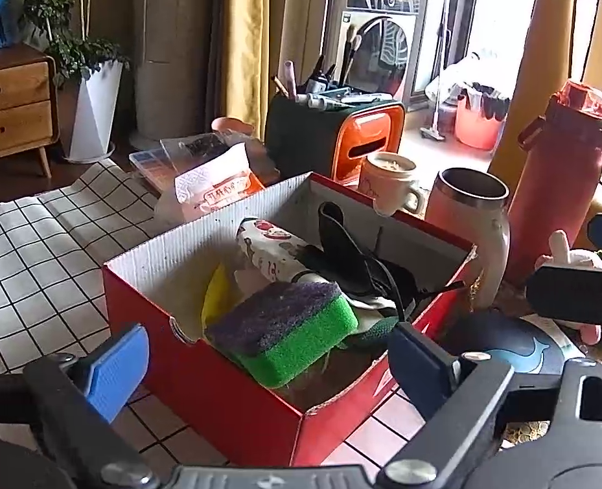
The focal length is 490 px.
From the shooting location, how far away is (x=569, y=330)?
483mm

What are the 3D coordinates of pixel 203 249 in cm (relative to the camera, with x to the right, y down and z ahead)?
(-8.9, 0.5, 44.2)

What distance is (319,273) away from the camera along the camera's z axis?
0.349 meters

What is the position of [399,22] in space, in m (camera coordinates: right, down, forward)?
(0.472, -1.020, 2.060)

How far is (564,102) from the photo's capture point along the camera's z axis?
0.470m

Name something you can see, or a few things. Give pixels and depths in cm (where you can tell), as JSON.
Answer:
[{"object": "orange packet", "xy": [212, 196]}, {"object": "printed cloth roll", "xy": [267, 245], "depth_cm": 39.4}]

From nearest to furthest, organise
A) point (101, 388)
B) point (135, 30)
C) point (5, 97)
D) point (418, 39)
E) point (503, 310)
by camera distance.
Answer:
1. point (101, 388)
2. point (503, 310)
3. point (5, 97)
4. point (135, 30)
5. point (418, 39)

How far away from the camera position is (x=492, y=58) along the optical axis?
8.737ft

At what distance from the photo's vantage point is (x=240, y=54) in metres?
1.612

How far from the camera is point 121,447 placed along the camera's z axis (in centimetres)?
6.2

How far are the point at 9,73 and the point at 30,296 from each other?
124.6cm

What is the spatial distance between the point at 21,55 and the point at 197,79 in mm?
680

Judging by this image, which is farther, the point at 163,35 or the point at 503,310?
the point at 163,35

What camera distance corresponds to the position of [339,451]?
0.353m

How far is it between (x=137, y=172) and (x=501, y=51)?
2.677 metres

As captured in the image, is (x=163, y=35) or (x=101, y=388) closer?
(x=101, y=388)

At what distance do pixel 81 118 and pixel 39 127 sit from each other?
0.575ft

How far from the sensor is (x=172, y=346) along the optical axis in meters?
0.323
